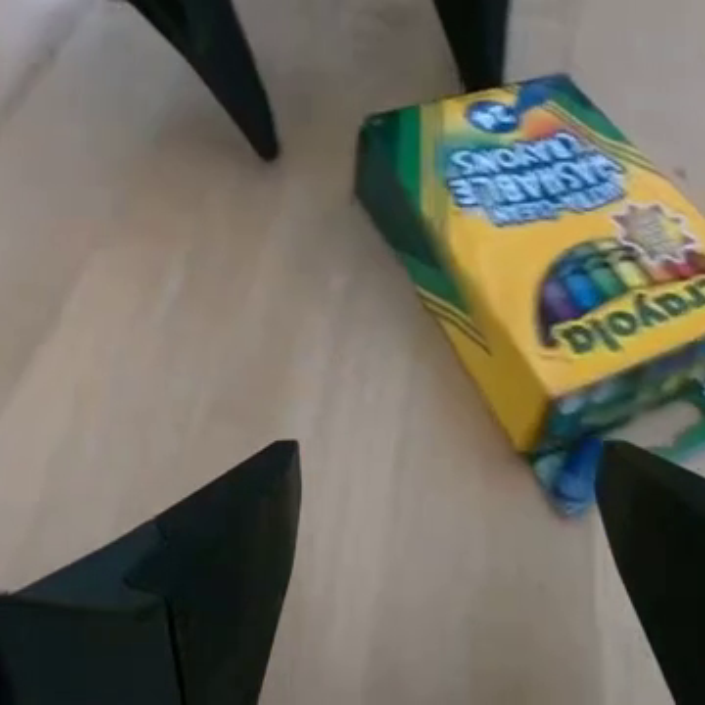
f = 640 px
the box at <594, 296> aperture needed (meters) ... 0.07
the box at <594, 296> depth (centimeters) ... 15
